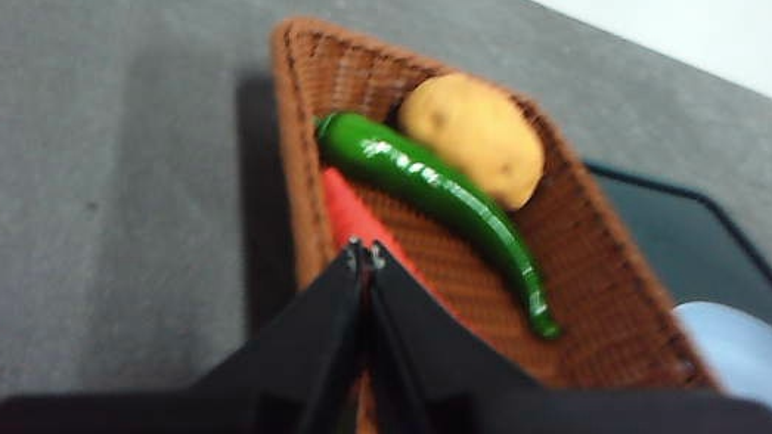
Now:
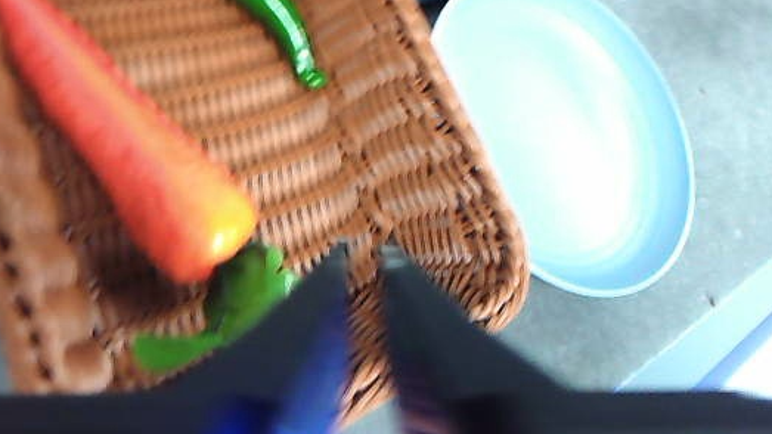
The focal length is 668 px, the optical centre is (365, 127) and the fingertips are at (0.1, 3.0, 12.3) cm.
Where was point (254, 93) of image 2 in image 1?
[491, 325]
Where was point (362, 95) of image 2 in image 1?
[598, 350]
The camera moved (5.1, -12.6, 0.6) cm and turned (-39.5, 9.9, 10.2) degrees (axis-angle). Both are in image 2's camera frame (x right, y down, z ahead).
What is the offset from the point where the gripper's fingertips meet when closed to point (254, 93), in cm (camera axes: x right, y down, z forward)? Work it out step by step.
Match in image 1: (491, 325)
Lens distortion: small
With the camera's turn undone = (491, 325) rotated by (39.5, -9.9, -10.2) degrees = (364, -171)
Shift in y = -171 - 93 = -264 px
Pixels from centre = -171 - 127 = -298 px
Depth = (focal length * move down - pixels from centre * move ahead) / shift = (668 * (-12.6) - (-298) * 0.6) / (-264) = (-8416.8 - (-178.8)) / (-264) = -8238 / (-264) = 31.2 cm
Right of the camera = (x - centre x) * depth / focal length = (254 - 365) * 31.2 / 668 = -5.2 cm
Down from the camera = (y - centre y) * depth / focal length = (93 - 127) * 31.2 / 668 = -1.6 cm
Offset = (right, down, depth) - fingertips = (-5.2, -1.6, 31.2) - (0.1, 3.0, 12.3) = (-5.3, -4.6, 18.9) cm
Is that point where the fingertips would close? no
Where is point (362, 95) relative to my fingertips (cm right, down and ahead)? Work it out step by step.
Match in image 1: (598, 350)
Lens distortion: small
With the camera's turn undone = (598, 350) rotated by (39.5, -9.9, -10.2) degrees = (469, -163)
Shift in y = -163 - 95 = -258 px
Pixels from centre = -163 - 127 = -290 px
Depth = (focal length * move down - pixels from centre * move ahead) / shift = (668 * (-12.6) - (-290) * 0.6) / (-258) = (-8416.8 - (-174)) / (-258) = -8242.8 / (-258) = 31.9 cm
Right of the camera = (x - centre x) * depth / focal length = (362 - 365) * 31.9 / 668 = -0.1 cm
Down from the camera = (y - centre y) * depth / focal length = (95 - 127) * 31.9 / 668 = -1.5 cm
Offset = (right, down, depth) - fingertips = (-0.1, -1.5, 31.9) - (0.1, 3.0, 12.3) = (-0.2, -4.5, 19.6) cm
Is that point where the fingertips would close? no
